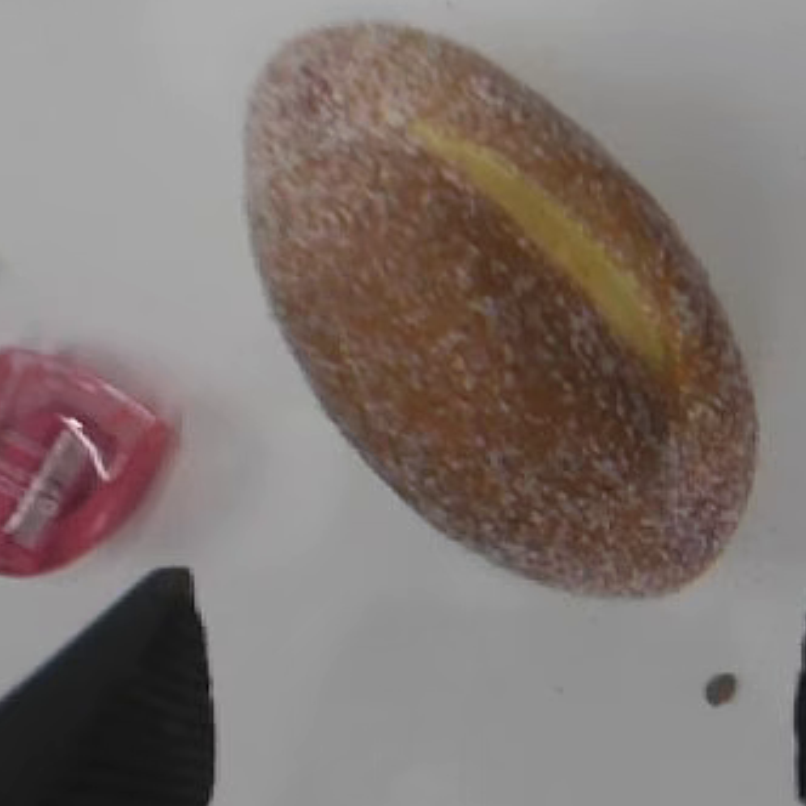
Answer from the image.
Would you disagree or agree that, from the camera's view, the pink sharpener @ (44, 462) is not on the gripper's right?
[A] disagree [B] agree
[B]
If the screen darkens row by row starting at the bottom, which of the bread @ (494, 309) or the pink sharpener @ (44, 462) goes dark first?
[A] the pink sharpener [B] the bread
[A]
To push the pink sharpener @ (44, 462) away from the bread @ (494, 309), which side of the pink sharpener @ (44, 462) does my hand go on, right or left, from the camera's view?
[A] right [B] left
[A]
